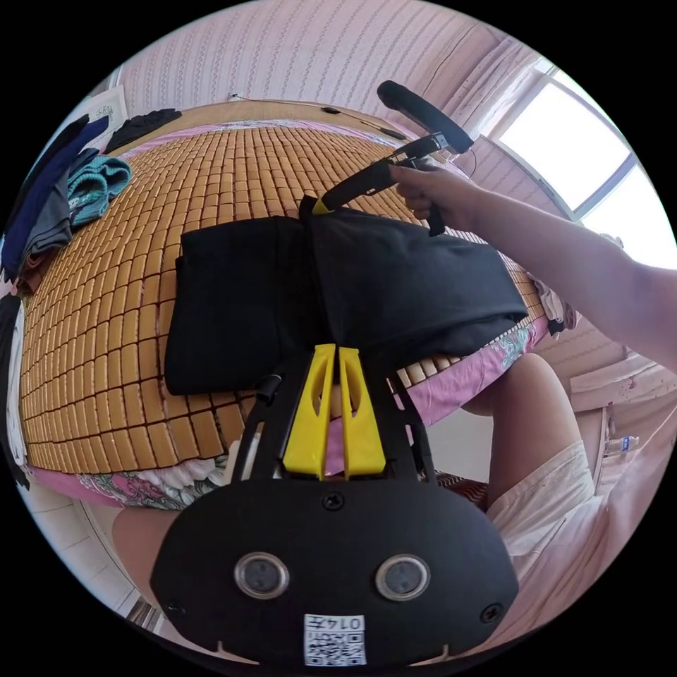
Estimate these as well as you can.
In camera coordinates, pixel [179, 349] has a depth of 14.1 centimetres.
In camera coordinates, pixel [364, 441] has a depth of 6.9 centimetres.
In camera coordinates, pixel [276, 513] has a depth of 4.1 centimetres.
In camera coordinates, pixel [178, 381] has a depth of 13.4 centimetres.
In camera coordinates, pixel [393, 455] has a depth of 6.3 centimetres.
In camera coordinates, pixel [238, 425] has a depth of 15.9 centimetres.
